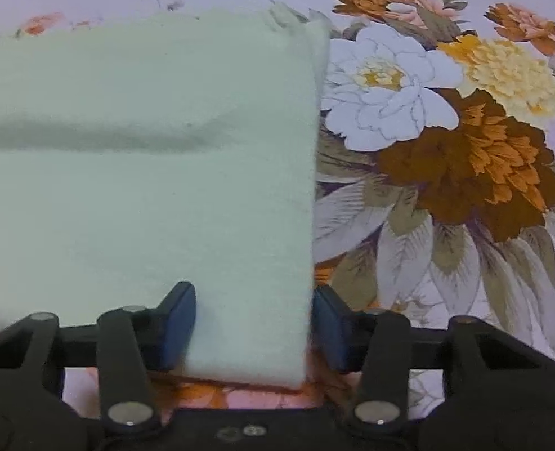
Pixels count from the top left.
**Please tell me whether the point at <192, 241> or the big printed flowers located at <464, 150> is farther from the camera.**
big printed flowers located at <464, 150>

**I'd like the distance from the camera to the point at <98, 214>. Use cm.**
17.0

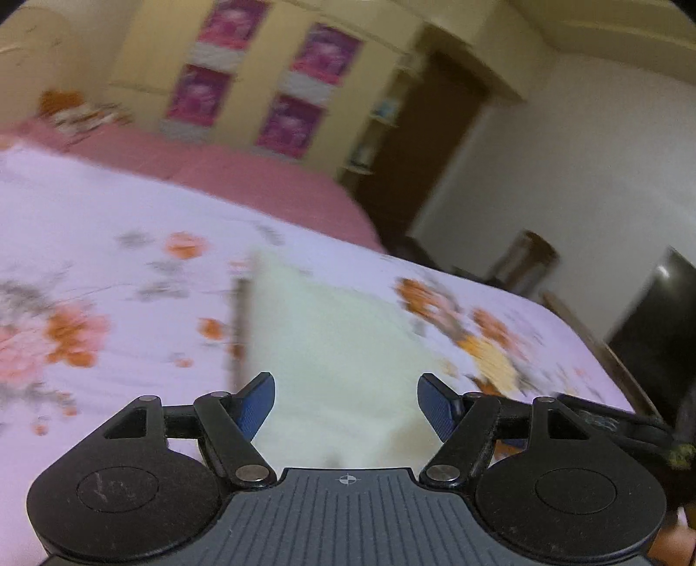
**Please tell me whether the pink blanket located at <226, 174> or the floral bedspread located at <87, 270> is farther from the camera.**
pink blanket

**I'd like the distance from the camera to the chair located at <531, 261>. Use cm.**
219.2

